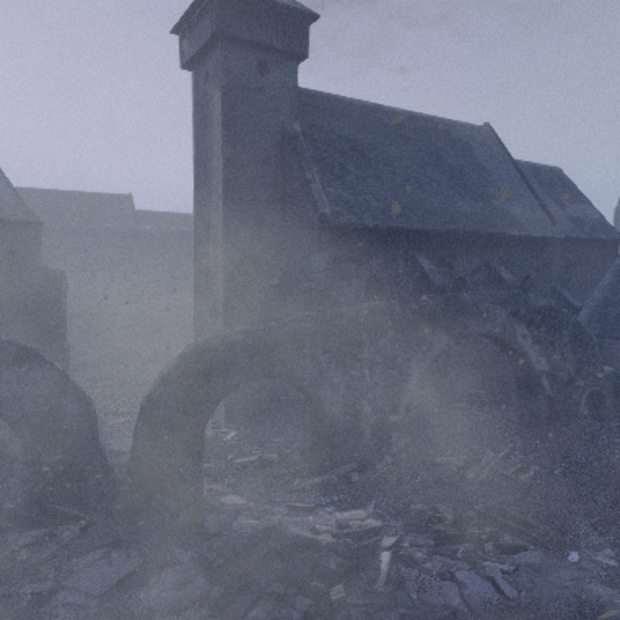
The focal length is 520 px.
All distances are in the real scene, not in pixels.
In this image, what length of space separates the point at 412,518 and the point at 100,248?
34.6 metres

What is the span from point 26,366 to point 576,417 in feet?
54.1

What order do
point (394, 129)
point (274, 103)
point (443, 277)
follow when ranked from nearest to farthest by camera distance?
1. point (274, 103)
2. point (443, 277)
3. point (394, 129)

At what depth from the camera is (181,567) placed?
374 inches

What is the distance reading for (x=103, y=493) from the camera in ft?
40.8

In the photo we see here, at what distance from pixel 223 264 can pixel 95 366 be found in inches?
564

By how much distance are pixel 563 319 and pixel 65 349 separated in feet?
63.9

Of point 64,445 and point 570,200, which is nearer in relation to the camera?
point 64,445

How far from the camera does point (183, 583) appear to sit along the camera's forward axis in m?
9.15

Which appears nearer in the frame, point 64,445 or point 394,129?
point 64,445

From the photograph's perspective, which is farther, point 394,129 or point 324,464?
point 394,129

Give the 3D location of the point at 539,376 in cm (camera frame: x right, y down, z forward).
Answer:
(756, 214, 1669)

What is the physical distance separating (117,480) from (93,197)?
1788 inches

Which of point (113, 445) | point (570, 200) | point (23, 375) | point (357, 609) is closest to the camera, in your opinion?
point (357, 609)

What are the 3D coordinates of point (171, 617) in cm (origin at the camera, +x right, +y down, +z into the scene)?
(-210, 474, 870)

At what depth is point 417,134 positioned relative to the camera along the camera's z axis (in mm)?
23425

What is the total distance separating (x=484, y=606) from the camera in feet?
27.8

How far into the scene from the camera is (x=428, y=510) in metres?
11.6

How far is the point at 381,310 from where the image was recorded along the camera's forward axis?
14155 millimetres

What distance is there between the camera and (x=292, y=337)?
12913 mm

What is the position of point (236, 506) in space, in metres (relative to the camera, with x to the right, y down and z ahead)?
(-1.63, 4.50, 12.63)

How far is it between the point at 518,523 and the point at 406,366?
193 inches

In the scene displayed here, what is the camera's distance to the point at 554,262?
23880 millimetres
